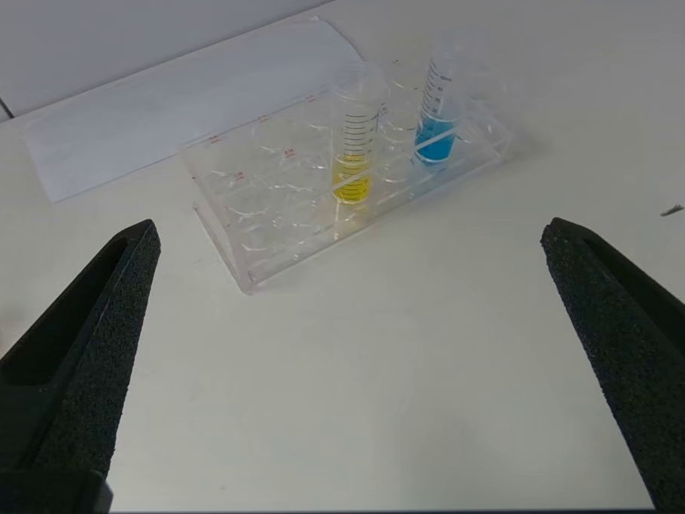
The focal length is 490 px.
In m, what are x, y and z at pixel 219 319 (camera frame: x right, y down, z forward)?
(-0.084, 0.042, 0.330)

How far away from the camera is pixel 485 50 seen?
48.2cm

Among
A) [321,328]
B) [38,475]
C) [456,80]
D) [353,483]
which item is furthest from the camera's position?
[321,328]

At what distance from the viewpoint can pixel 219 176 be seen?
0.983ft

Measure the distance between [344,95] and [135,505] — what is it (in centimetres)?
26.1

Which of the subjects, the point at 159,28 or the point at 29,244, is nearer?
the point at 29,244

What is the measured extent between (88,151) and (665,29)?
57.6cm

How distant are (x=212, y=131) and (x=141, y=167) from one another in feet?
0.22

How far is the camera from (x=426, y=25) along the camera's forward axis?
49.7 cm

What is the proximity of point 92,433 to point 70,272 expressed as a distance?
305mm

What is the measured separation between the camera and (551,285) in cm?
35.7

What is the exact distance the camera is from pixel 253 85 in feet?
1.44

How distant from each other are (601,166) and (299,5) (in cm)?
32.8

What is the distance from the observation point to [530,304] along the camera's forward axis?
13.74 inches

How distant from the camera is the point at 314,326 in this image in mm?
332

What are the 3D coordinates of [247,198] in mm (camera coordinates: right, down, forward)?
(-58, -35, 294)

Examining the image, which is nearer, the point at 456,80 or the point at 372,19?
the point at 456,80

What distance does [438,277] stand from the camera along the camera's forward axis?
35.6 centimetres

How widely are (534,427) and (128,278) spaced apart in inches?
11.17

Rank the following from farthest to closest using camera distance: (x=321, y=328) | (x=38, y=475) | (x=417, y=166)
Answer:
(x=417, y=166)
(x=321, y=328)
(x=38, y=475)

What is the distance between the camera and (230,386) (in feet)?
1.01

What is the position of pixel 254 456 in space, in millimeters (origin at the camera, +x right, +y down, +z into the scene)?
(-53, 119, 290)

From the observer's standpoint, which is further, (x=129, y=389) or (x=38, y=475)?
(x=129, y=389)
